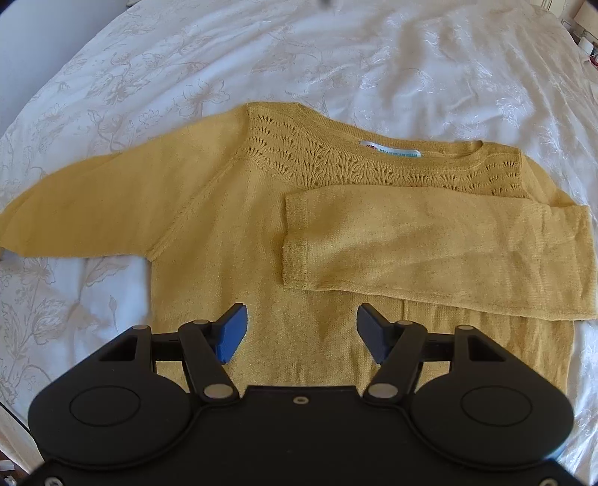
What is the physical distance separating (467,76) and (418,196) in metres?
0.248

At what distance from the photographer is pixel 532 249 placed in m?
0.201

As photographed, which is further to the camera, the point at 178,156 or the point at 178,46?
the point at 178,46

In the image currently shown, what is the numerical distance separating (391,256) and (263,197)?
11.4 centimetres

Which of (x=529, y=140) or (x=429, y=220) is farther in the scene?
(x=529, y=140)

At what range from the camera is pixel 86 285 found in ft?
0.671

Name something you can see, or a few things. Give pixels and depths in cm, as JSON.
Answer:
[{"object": "mustard-yellow knit sweater", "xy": [224, 224], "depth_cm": 22.1}, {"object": "white flowered bedspread", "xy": [335, 55], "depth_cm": 30.2}]

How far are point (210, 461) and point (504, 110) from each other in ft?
1.416

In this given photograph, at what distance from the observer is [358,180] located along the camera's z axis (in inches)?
9.16

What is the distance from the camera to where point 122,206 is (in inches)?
8.99

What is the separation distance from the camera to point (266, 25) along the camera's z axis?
34.4 cm

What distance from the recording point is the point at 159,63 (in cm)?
32.1

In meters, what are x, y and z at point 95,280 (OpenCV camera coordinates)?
(-0.193, 0.030, 0.205)

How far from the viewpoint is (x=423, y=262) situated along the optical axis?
204 mm

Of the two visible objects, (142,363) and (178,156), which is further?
(178,156)

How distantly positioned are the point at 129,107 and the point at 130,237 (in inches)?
8.13

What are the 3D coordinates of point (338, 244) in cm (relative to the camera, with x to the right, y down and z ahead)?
(2.6, -0.3, 21.1)

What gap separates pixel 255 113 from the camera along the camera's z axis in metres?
0.256
